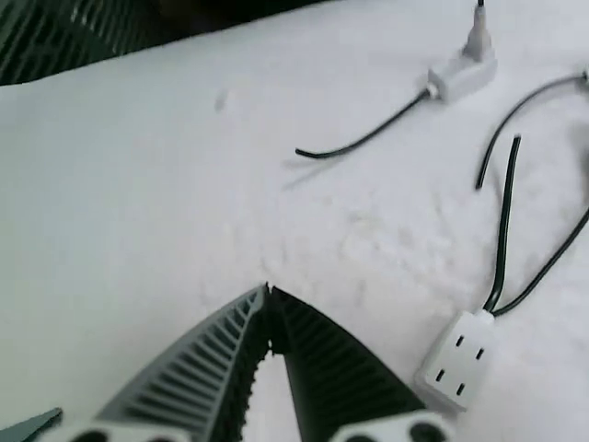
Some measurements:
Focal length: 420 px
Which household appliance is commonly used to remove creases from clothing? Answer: An iron
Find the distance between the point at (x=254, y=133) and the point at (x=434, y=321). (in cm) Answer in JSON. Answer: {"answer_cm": 19}
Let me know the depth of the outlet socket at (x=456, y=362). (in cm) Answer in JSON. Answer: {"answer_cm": 23}
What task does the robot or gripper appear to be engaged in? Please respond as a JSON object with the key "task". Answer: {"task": "handling or connecting electrical cords"}
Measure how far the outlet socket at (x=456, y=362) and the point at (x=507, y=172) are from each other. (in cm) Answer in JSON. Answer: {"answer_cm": 13}
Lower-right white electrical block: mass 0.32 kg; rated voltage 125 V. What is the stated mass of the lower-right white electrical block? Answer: The stated mass of the block is 0.32 kg.
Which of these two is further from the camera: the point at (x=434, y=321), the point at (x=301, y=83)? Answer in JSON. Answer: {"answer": "point at (x=301, y=83)"}
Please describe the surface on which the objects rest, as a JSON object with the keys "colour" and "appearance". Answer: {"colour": "white", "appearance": "flat, with faint marks"}
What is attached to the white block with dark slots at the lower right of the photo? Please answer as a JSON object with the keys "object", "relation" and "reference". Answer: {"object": "dark cords", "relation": "attached to", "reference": "white block with dark slots"}
